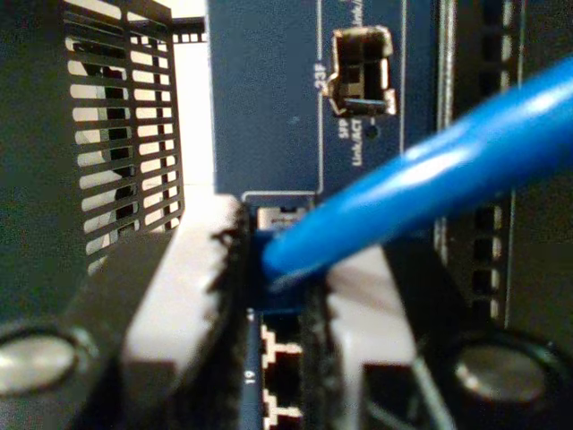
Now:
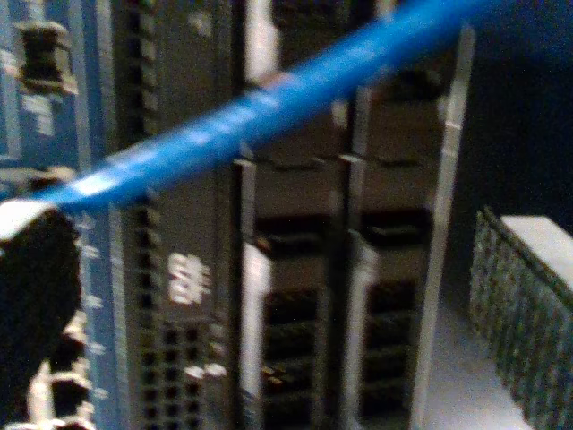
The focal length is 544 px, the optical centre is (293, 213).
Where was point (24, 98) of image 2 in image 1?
[334, 120]
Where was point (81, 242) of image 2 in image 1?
hidden
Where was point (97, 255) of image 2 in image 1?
hidden
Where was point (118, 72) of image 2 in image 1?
[460, 80]
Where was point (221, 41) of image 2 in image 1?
out of view
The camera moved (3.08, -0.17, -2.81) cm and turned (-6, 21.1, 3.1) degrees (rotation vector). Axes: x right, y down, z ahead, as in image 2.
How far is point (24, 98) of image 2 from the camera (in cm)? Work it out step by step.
Same point in image 1: (334, 120)
Lens distortion: small
Corrected for the turn = (334, 120) rotated by (6, -21.1, -3.1) degrees = (120, 57)
Shift in x = 120 - 24 = 96 px
Pixels from centre = 120 - 293 = -173 px
Depth = (focal length * move right - pixels from centre * move ahead) / shift = (544 * 3.08 - (-173) * (-2.81)) / 96 = (1675.52 - 486.13) / 96 = 1189.39 / 96 = 12.4 cm
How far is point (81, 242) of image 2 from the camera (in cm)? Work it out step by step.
Same point in image 1: hidden, so can't triangulate
Estimated depth ~ 13.9 cm
